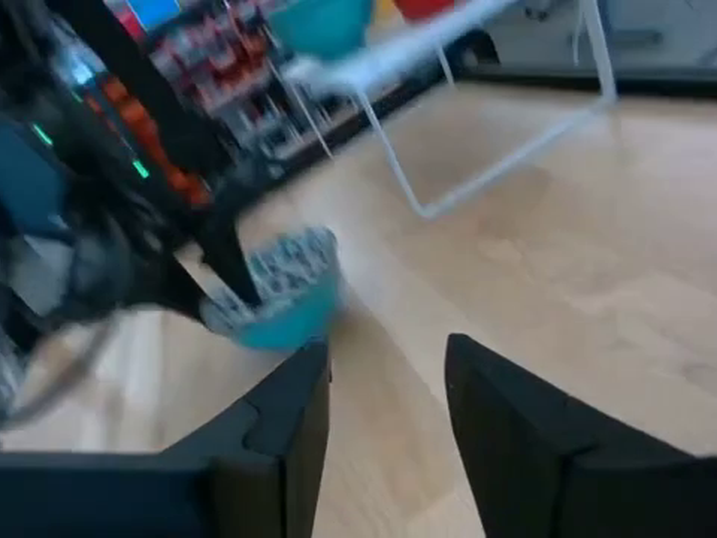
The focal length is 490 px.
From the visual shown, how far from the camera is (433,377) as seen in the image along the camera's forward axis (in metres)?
0.28

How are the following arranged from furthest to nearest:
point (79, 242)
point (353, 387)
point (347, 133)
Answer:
point (347, 133)
point (353, 387)
point (79, 242)

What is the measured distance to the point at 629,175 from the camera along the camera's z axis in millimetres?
350

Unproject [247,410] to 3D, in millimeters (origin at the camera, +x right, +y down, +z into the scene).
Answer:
(-16, 20, 68)

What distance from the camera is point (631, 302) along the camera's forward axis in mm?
262

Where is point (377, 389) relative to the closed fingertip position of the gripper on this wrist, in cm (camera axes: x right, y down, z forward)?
(0.5, 5.5, 18.9)

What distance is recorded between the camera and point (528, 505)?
69 millimetres

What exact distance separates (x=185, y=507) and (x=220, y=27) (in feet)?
8.00

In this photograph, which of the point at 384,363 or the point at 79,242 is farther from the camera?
the point at 384,363

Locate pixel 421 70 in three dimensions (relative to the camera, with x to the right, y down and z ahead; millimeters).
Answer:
(96, -304, 747)

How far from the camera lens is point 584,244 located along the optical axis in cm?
31.5

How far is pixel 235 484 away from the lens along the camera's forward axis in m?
0.04

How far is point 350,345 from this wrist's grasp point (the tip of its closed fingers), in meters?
0.24

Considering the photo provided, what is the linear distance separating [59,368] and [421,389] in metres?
0.50

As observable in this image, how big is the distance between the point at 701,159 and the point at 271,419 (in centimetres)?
36.6

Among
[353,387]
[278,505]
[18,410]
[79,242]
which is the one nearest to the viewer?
[278,505]

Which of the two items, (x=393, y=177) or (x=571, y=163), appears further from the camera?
(x=393, y=177)

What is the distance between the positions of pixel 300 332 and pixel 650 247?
0.754 ft

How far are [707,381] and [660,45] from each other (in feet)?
9.78

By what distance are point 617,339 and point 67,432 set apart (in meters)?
0.46

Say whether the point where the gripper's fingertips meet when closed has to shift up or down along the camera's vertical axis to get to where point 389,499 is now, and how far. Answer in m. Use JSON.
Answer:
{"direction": "down", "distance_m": 0.093}

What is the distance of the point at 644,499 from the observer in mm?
47

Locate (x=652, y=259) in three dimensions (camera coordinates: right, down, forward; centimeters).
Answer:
(16.6, -0.5, 27.9)

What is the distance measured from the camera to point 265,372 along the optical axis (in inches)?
14.40

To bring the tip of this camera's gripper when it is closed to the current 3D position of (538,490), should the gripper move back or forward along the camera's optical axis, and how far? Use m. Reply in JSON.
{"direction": "back", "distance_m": 0.043}

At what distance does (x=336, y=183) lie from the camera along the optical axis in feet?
2.04

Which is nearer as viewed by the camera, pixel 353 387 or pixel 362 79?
pixel 353 387
